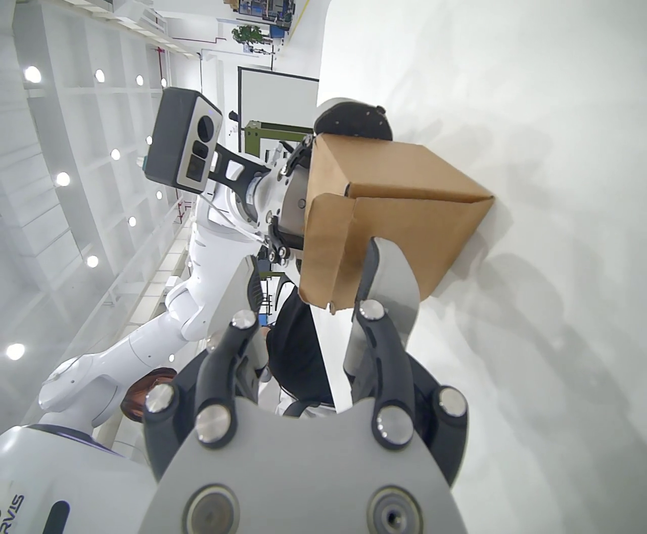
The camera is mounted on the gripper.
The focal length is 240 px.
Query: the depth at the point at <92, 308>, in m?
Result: about 3.997 metres
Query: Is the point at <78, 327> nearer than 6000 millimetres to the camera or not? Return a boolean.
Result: true
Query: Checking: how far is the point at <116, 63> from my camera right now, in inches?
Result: about 155.4 inches
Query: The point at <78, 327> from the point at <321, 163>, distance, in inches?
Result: about 219.1 inches
